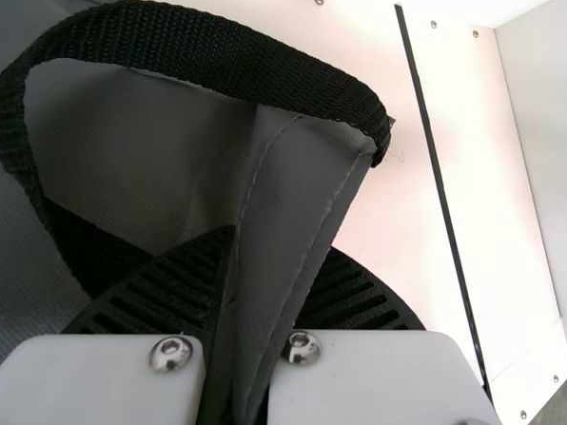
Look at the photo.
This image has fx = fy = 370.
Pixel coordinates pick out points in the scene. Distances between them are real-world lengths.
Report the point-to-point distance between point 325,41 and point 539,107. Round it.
0.49 m
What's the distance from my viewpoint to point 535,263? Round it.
0.69 m
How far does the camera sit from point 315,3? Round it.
0.47 m
